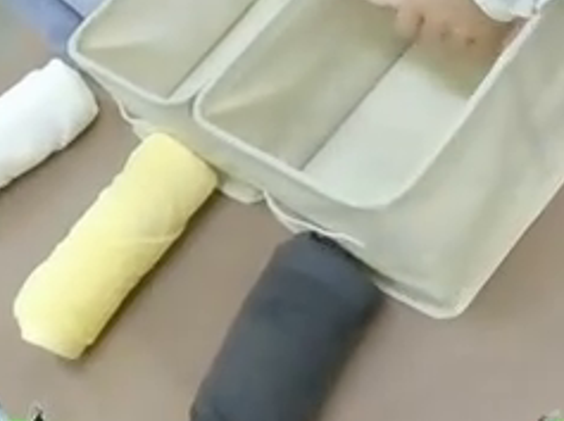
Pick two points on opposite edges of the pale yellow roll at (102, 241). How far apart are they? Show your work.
Actual size ~ 7.5 cm
Endpoints: (77, 221), (144, 275)
Size in the image = sqrt((144 - 77)**2 + (275 - 221)**2) = 86 px
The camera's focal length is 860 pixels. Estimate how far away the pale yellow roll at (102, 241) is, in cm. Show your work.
Depth = focal length * actual size / size in the image = 860 * 7.5 / 86 = 75.0 cm
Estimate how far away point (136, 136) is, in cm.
89.3
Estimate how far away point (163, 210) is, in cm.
75.0
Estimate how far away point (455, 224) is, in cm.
56.4
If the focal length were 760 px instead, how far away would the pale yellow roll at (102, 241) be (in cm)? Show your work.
Depth = focal length * actual size / size in the image = 760 * 7.5 / 86 = 66.3 cm
